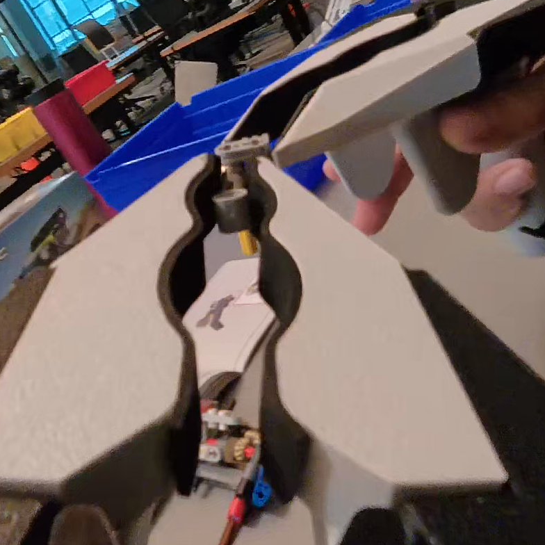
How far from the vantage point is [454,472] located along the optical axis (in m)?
0.070

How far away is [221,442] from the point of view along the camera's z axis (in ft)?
1.068

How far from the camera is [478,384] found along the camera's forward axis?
8.0cm

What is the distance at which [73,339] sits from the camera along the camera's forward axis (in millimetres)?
82

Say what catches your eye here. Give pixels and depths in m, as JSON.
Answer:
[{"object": "part-built assembly", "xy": [229, 451], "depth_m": 0.319}]

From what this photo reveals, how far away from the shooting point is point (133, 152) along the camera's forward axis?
2.401 ft

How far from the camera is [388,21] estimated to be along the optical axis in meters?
0.220
